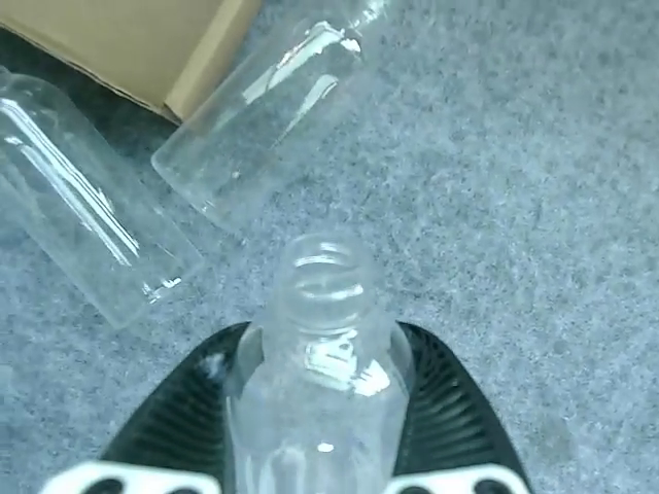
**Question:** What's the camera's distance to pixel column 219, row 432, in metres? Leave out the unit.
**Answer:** 0.087

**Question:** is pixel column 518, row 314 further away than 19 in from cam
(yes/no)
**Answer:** No.

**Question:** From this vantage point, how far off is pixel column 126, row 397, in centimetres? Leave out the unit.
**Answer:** 20.2

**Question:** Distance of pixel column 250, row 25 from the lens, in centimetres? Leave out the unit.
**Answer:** 19.6

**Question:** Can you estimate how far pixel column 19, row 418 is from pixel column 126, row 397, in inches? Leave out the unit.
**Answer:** 1.7

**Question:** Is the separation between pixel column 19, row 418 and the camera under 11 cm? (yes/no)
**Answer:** No.

